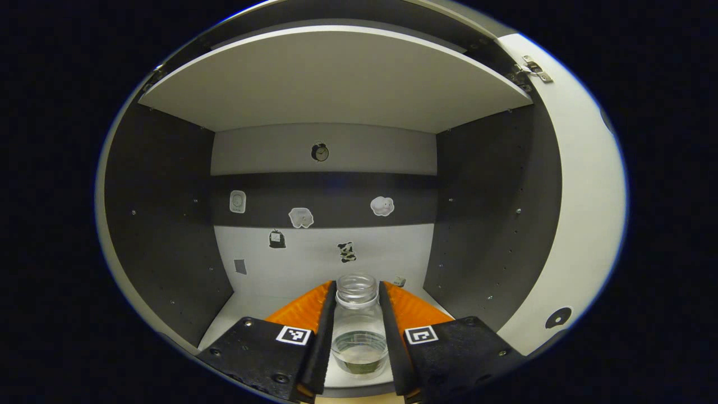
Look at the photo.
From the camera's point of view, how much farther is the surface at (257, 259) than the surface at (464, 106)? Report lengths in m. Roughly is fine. 0.13 m
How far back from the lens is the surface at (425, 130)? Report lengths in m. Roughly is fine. 0.33 m
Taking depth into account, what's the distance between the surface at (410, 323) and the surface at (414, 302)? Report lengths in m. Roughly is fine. 0.03 m
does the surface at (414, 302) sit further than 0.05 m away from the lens yep
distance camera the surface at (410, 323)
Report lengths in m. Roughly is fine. 0.08 m
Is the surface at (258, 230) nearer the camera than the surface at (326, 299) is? nope
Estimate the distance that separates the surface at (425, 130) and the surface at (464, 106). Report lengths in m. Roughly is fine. 0.14 m
